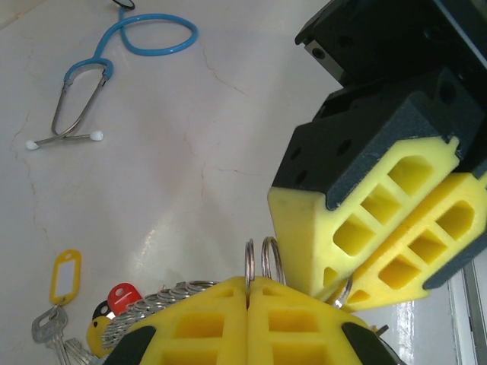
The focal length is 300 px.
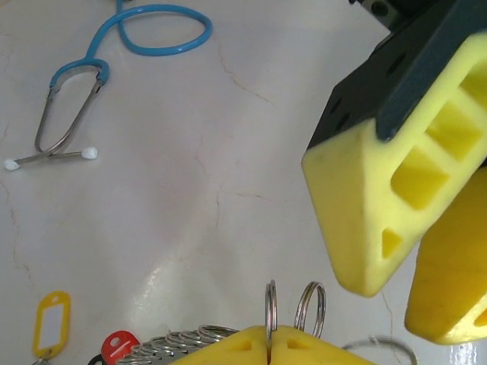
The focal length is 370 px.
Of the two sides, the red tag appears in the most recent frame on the left.
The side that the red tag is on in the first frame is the left.
